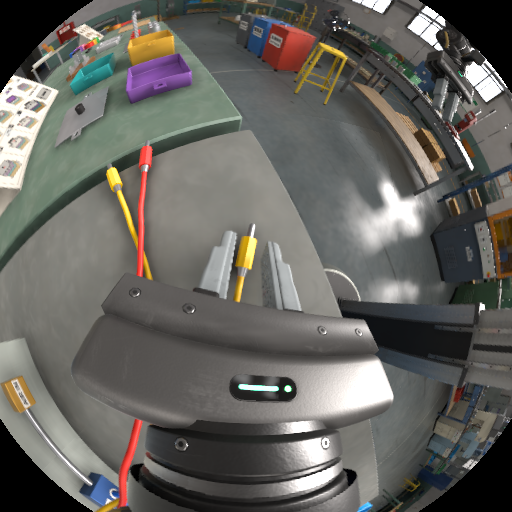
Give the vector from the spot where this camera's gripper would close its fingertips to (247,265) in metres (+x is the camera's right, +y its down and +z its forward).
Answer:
(-0.002, 0.016, 0.008)

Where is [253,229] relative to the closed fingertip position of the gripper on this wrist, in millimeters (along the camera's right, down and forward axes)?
(3, -17, 18)

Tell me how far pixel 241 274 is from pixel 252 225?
0.047 meters

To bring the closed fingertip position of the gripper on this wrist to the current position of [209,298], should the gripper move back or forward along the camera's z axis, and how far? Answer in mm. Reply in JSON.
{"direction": "back", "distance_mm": 89}

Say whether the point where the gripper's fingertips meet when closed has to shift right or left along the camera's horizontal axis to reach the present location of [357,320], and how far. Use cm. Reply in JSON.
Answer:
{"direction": "right", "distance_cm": 5.5}

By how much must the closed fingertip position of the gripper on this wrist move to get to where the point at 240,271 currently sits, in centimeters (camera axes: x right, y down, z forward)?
(-0.8, 2.1, 0.9)

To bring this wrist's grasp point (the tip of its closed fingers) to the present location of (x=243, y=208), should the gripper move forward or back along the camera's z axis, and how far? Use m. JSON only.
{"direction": "forward", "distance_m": 0.030}

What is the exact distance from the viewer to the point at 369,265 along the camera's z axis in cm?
118.1

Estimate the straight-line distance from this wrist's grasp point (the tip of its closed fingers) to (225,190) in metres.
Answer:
0.072

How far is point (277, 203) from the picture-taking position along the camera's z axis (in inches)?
7.50

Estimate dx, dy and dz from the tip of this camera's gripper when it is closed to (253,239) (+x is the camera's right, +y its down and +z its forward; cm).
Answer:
(0.4, -0.7, 1.3)

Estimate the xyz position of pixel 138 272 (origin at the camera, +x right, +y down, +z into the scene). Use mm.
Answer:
(-102, 14, 136)

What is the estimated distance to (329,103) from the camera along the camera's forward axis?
1.464 meters

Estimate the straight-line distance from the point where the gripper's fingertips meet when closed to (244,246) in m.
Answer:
0.011

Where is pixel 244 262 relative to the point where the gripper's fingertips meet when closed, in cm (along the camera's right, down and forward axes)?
(-0.4, 1.3, 0.7)

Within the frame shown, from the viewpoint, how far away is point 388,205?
4.399 ft

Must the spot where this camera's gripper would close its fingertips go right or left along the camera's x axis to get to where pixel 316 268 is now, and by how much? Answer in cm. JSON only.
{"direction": "right", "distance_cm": 7.1}

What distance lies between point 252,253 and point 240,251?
0.011m

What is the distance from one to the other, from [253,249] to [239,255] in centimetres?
1.4

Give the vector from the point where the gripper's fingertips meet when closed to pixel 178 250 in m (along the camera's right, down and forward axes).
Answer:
(-0.068, 0.003, 0.011)
